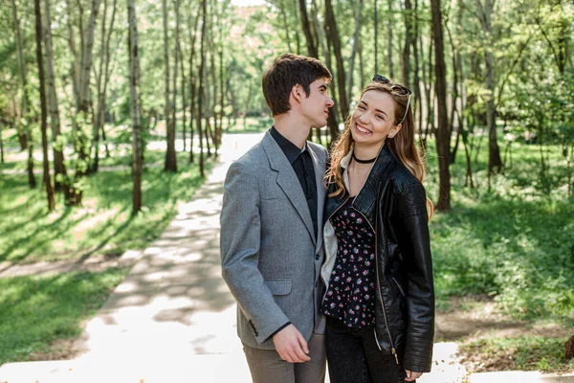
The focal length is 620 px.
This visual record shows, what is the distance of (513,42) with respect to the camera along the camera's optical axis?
49.4 feet

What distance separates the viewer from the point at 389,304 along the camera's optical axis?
2.42 m

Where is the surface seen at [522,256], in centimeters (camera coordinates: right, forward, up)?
(297, 777, -81)

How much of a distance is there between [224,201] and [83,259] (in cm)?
824

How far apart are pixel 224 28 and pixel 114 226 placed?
20.8m

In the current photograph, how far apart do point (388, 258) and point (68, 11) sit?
22551 mm

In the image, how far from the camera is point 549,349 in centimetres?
462

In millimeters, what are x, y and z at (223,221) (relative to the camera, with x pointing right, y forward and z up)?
(-253, 2453, -120)

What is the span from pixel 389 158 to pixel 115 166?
25521 millimetres

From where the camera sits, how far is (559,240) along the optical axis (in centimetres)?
842

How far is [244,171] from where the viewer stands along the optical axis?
2451 millimetres

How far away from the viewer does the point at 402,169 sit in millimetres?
2518

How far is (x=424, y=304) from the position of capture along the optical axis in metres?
2.40

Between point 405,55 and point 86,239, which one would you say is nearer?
point 86,239

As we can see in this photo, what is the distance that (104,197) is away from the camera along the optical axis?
16.4 m

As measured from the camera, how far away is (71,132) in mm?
15023

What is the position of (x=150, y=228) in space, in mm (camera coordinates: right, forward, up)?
(-2749, 12422, -743)

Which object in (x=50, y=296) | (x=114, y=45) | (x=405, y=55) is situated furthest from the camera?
(x=114, y=45)

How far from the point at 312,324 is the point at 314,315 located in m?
0.04

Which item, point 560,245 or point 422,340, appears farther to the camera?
point 560,245

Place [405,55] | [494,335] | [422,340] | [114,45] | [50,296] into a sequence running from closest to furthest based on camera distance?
1. [422,340]
2. [494,335]
3. [50,296]
4. [405,55]
5. [114,45]

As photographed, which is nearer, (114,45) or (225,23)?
(225,23)

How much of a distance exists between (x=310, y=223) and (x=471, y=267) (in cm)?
577
